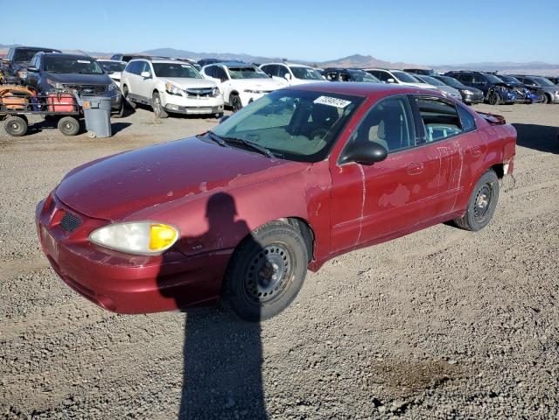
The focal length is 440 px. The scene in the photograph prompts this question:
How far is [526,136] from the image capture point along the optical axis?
1291cm

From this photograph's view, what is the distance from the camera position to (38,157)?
317 inches

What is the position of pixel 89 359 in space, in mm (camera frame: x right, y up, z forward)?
(-1207, -949, 2796)

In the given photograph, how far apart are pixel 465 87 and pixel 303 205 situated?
72.3 feet

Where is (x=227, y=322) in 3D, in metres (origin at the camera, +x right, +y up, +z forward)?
(-0.38, -0.82, 3.22)

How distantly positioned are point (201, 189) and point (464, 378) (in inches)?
81.3

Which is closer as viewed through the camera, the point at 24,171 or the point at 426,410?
the point at 426,410

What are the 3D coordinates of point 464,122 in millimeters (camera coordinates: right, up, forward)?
(1950, 916, 4627)

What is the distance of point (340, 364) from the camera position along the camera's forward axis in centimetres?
283

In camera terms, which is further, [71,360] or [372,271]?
[372,271]

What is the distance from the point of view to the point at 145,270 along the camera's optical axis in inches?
102

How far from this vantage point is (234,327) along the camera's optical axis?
10.4ft

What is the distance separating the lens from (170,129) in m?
11.9

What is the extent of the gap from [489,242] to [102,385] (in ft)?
13.4

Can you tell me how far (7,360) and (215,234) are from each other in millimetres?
1509

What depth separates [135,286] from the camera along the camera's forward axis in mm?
2610

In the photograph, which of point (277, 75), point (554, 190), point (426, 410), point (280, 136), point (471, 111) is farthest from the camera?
point (277, 75)

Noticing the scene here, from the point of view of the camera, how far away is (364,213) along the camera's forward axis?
3.61 metres

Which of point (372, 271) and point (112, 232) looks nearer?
point (112, 232)

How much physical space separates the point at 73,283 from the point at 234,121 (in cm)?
221

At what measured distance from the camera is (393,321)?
3329mm

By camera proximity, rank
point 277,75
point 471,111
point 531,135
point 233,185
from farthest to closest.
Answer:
point 277,75 > point 531,135 > point 471,111 > point 233,185

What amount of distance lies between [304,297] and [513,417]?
1654 millimetres
